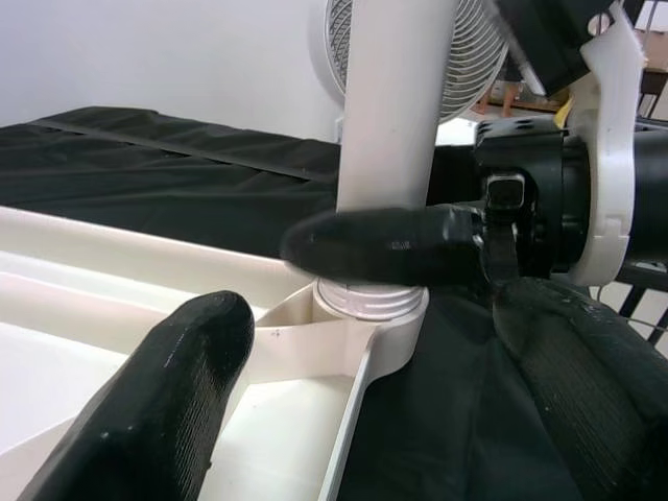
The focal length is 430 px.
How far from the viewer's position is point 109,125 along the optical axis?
1.605 ft

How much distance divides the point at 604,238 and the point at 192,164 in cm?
36.4

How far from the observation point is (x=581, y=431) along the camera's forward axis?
70 millimetres

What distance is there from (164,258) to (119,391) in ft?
0.657

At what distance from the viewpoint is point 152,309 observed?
0.613ft

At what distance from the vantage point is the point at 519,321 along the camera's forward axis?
88 mm

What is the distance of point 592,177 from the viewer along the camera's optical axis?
0.131m

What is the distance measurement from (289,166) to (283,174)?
2.0 cm

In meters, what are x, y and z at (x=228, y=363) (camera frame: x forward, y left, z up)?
(0.085, 0.022, -0.023)

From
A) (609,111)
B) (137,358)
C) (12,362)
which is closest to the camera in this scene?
(137,358)

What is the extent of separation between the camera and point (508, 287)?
9.3 centimetres

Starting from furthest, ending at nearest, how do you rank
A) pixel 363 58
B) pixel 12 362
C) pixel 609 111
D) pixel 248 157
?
1. pixel 248 157
2. pixel 12 362
3. pixel 363 58
4. pixel 609 111

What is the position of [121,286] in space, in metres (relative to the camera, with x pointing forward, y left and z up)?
(0.256, 0.132, -0.023)

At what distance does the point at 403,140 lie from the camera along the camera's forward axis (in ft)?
0.530

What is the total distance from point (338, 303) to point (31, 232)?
0.212 m

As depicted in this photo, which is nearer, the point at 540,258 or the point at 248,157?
the point at 540,258

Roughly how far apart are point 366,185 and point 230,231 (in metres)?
0.169

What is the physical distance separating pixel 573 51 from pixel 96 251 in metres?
0.265

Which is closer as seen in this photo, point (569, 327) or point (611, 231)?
point (569, 327)

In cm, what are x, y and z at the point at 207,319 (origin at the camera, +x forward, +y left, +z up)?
(7.9, 2.5, -1.3)

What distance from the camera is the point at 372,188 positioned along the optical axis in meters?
0.172

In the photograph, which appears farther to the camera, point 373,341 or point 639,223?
point 373,341

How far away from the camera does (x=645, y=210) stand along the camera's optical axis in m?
0.128
